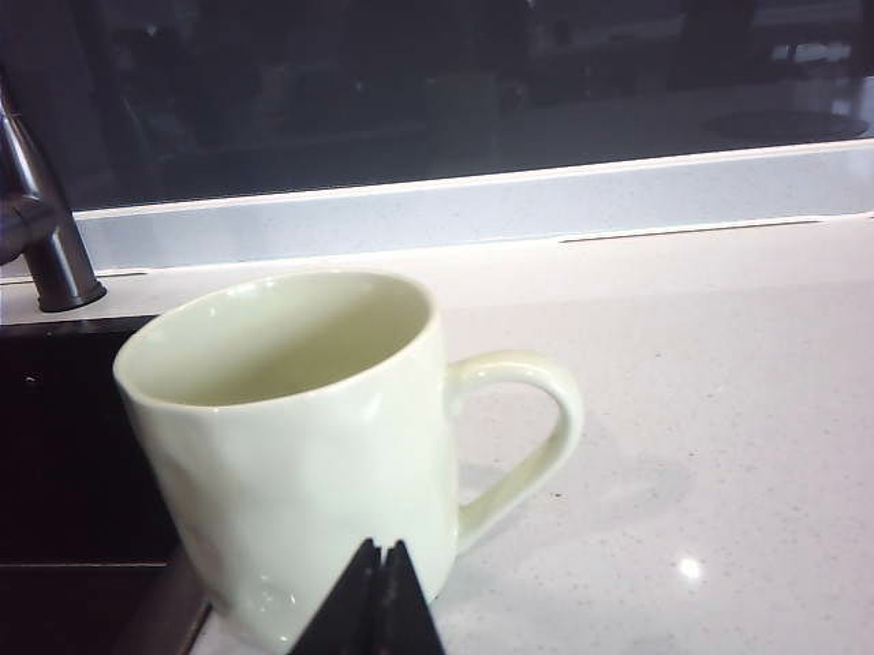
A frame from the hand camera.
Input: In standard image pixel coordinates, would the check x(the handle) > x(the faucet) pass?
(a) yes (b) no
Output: (a)
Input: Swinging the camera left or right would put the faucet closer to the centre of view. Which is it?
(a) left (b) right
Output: (a)
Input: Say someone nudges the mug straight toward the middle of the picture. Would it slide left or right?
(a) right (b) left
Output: (a)
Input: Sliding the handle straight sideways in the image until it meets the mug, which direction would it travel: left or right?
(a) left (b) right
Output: (a)
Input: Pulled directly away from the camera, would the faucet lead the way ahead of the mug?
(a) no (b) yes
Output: (b)
